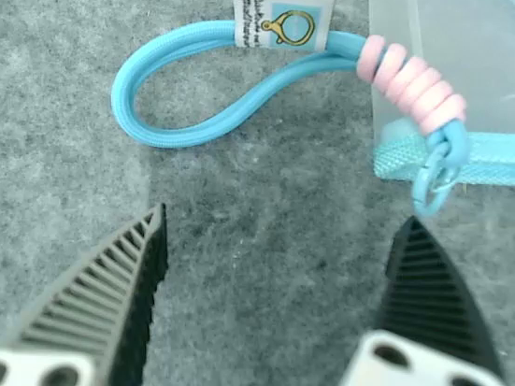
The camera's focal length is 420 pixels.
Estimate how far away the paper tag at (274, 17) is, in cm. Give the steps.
Physical size ≈ 2.5 cm
Endpoints: (235, 17), (330, 17)
Size in the image = 330 - 235 = 95 px
Depth = focal length · physical size / size in the image = 420 · 2.5 / 95 = 11.1 cm
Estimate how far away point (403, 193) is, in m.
0.137
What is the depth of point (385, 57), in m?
0.117
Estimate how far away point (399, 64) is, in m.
0.116
